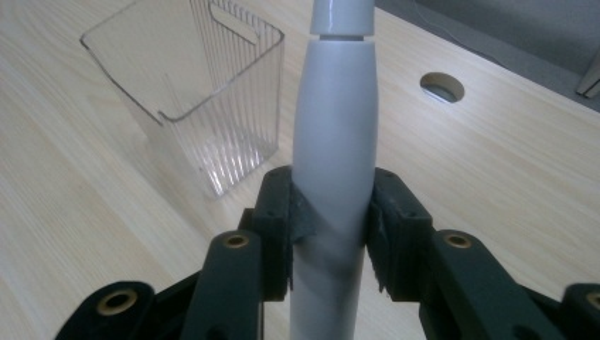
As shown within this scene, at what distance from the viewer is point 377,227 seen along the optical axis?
85mm

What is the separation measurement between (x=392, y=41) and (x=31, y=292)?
427mm

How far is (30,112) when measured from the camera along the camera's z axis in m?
0.302

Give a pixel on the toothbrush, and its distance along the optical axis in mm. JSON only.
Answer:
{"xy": [334, 163], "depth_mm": 83}

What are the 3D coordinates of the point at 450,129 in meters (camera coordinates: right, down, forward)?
(0.153, -0.041, 0.310)

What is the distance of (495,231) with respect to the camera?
0.834 feet

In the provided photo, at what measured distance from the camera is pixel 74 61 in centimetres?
34.3

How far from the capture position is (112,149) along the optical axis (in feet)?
0.925

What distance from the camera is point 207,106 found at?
17.4cm

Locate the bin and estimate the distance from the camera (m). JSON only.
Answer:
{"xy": [212, 99], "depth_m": 0.174}

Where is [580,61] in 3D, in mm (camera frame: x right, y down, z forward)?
(1276, -490, 1387)

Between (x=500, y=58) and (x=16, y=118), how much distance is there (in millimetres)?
1648

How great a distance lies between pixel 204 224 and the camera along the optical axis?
0.248m

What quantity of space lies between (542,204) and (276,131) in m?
0.243

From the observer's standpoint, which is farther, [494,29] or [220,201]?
[494,29]

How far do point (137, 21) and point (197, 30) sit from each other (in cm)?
4.9

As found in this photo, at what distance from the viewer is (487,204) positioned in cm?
26.7

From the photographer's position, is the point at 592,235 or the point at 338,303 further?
the point at 592,235

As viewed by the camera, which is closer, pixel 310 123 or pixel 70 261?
pixel 310 123
